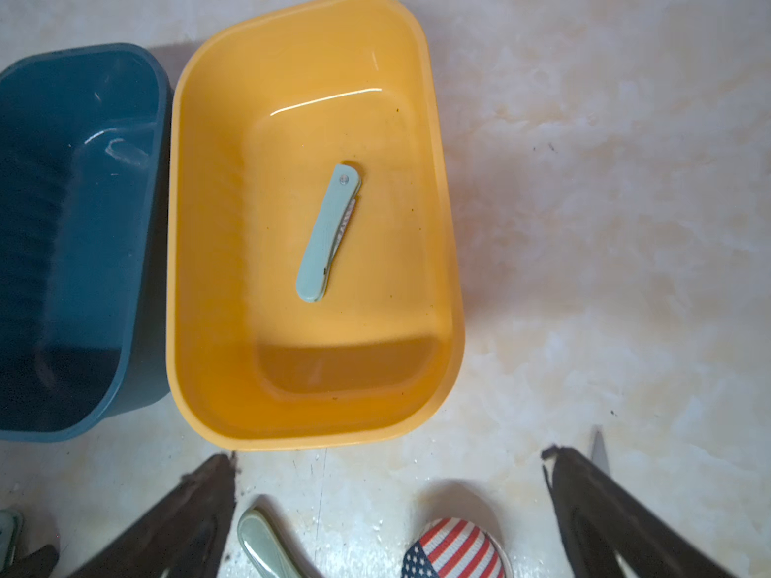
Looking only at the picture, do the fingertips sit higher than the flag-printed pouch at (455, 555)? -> Yes.
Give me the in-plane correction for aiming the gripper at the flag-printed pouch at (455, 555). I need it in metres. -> 0.036 m to the right and 0.112 m down to line up with the flag-printed pouch at (455, 555).
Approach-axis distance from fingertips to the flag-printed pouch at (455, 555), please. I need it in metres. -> Around 0.039 m to go.
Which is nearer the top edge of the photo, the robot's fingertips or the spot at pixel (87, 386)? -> The spot at pixel (87, 386) is closer to the top edge than the robot's fingertips.
